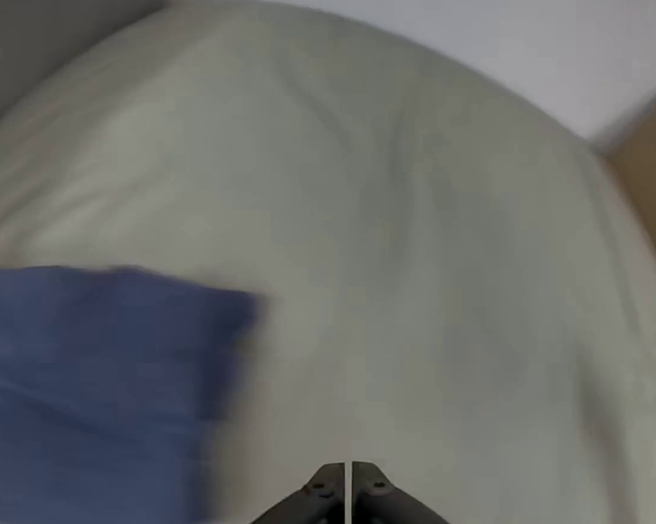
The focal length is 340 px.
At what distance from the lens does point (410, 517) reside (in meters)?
0.061

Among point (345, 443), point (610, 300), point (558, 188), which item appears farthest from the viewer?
point (558, 188)

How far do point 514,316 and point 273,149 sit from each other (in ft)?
1.062

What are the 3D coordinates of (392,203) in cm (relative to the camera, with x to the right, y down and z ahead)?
(7.0, -6.6, 36.8)

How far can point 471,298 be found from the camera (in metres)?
0.330

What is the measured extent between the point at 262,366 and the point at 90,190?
0.230 meters

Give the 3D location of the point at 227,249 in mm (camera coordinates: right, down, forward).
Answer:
(-83, -12, 274)

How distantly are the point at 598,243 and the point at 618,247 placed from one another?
0.448ft

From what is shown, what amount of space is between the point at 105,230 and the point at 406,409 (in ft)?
0.950

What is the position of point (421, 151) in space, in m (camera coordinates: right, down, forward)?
(0.127, -0.159, 0.454)

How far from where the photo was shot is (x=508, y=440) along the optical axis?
0.829 feet

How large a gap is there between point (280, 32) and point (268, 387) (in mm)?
649

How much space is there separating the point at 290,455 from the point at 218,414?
56 mm

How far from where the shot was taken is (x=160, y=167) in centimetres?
30.3

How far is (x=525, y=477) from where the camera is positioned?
0.236 metres

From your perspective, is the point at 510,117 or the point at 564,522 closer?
the point at 564,522

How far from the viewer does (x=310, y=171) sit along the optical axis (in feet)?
1.167

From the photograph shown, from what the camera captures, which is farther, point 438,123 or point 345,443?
point 438,123

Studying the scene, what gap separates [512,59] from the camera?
32.42 inches

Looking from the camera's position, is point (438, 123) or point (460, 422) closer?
point (460, 422)

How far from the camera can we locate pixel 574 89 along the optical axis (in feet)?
2.746

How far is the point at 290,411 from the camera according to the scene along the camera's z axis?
217 mm

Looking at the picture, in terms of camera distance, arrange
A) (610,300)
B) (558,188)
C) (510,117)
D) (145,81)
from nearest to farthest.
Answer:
1. (145,81)
2. (610,300)
3. (558,188)
4. (510,117)
